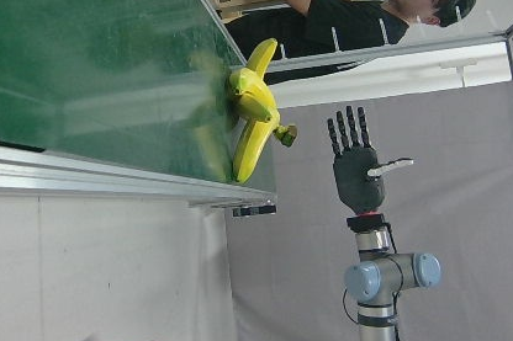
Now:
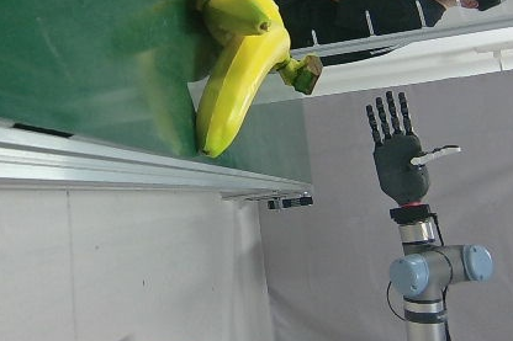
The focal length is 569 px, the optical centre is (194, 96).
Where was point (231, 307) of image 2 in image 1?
[194, 310]
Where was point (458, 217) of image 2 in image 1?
[413, 226]
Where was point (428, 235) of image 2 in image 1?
[382, 243]
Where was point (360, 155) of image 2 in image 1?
[323, 166]
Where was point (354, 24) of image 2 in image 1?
[322, 38]
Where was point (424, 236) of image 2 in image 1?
[379, 245]
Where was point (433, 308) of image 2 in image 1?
[384, 312]
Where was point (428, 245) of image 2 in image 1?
[382, 253]
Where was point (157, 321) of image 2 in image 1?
[121, 322]
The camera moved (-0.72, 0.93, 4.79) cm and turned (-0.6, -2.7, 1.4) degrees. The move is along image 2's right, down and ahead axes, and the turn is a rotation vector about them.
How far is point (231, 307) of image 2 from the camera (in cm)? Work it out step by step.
In image 1: (194, 310)
Lens distortion: small
With the camera's turn undone = (194, 310) rotated by (0.6, 2.7, -1.4) degrees = (226, 303)
Shift in x = 226 − 231 = -5 px, too small to triangulate
Depth by eye ≈ 129.7 cm
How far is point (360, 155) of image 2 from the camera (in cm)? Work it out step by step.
In image 1: (323, 166)
Lens distortion: small
With the camera's turn undone = (323, 166) rotated by (0.6, 2.7, -1.4) degrees = (353, 157)
Shift in x = 353 − 360 = -7 px, too small to triangulate
Depth by eye ≈ 168.1 cm
